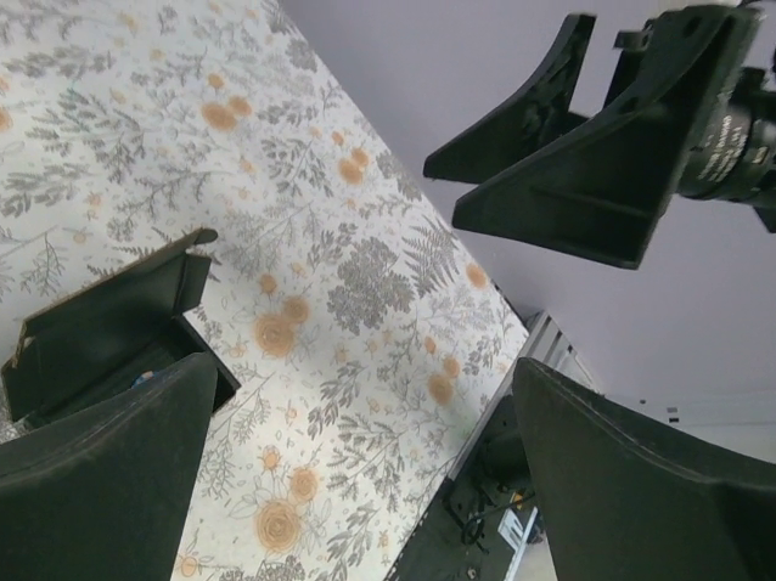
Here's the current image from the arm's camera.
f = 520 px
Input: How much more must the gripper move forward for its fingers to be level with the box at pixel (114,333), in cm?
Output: 12.9 cm
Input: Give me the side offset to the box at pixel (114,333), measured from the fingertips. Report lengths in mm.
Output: left by 176 mm
